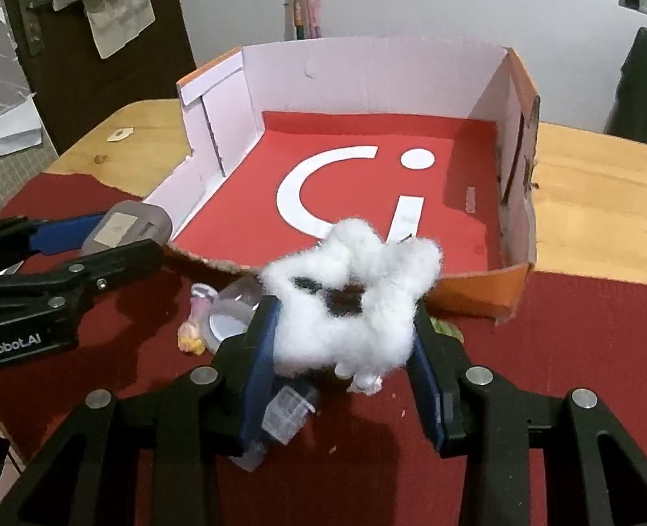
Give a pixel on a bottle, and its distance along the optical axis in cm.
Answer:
(283, 418), 16.9 cm

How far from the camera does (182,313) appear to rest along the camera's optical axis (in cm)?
24.9

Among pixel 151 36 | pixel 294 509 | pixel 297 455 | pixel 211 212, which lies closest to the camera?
pixel 294 509

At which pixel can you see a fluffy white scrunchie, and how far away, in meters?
(350, 303), 0.125 meters

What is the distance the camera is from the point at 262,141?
389mm

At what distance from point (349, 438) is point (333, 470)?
20mm

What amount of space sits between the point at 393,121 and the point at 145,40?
1357mm

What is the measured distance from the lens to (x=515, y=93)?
0.236 metres

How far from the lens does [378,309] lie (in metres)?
0.104

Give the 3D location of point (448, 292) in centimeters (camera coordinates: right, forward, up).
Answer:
(6.5, 18.2, -1.6)

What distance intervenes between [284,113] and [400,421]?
0.329m

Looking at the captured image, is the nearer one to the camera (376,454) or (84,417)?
(84,417)

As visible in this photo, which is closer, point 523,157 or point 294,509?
point 294,509

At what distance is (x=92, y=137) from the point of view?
1.735 ft

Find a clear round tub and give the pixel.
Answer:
(233, 309)

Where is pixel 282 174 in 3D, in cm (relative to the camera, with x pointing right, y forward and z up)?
(-4.0, 34.3, 8.6)

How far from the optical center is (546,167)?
0.305m

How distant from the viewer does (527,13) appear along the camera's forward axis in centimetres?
83.1

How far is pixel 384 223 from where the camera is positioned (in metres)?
0.278

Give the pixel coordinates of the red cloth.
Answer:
(606, 397)

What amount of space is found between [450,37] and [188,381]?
130.4 cm
